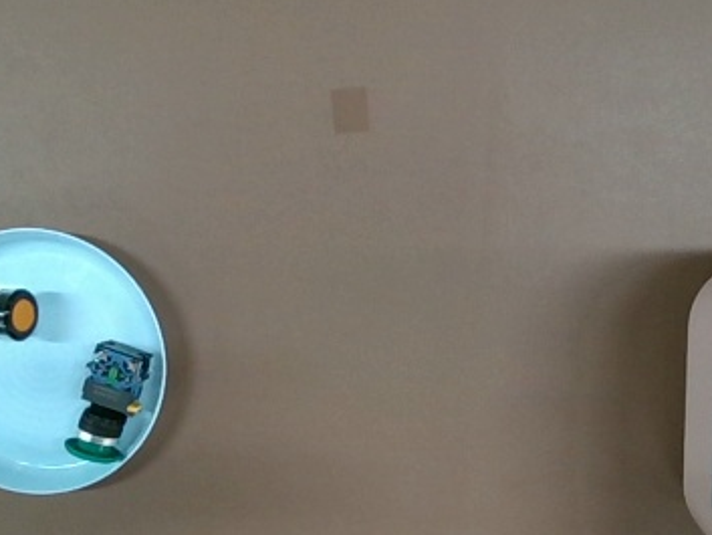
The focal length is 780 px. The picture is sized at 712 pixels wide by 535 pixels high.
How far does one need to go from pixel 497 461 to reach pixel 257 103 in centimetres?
29.7

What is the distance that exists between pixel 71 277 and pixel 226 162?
136mm

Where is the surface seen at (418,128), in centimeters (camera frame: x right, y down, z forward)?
(4.2, -9.3, 53.3)

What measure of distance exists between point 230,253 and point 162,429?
0.443 ft

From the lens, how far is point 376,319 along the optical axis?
540mm

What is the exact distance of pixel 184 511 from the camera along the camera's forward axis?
1.818ft

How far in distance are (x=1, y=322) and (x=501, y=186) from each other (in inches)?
13.58

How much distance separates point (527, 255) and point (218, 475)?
0.27 metres

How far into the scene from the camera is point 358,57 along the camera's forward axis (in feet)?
1.75

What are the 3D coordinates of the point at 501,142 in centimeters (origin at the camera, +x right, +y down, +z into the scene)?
(9.8, -8.3, 53.0)

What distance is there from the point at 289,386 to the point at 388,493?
103mm

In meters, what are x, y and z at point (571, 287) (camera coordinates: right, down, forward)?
(0.147, 0.014, 0.531)

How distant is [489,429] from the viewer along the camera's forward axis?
21.19 inches

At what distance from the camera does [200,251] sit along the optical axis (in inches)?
21.50

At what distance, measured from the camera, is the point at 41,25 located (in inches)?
21.51

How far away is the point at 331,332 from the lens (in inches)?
21.36

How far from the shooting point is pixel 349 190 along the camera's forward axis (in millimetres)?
538

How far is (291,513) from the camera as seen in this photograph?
1.802 ft
